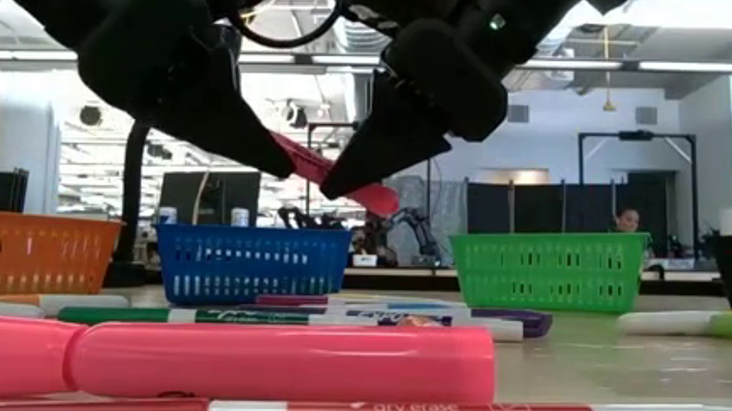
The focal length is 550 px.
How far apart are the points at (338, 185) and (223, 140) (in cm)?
7.0
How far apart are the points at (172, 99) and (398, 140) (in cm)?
12.2
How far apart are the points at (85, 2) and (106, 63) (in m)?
0.084
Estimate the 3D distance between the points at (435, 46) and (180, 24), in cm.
11.0
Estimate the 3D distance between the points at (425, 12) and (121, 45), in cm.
16.0
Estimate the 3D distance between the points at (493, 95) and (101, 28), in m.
0.172
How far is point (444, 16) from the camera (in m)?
0.308
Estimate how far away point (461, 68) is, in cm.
24.8
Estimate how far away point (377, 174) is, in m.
0.319
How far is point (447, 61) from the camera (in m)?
0.248
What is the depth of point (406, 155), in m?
0.312
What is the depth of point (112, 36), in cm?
23.1
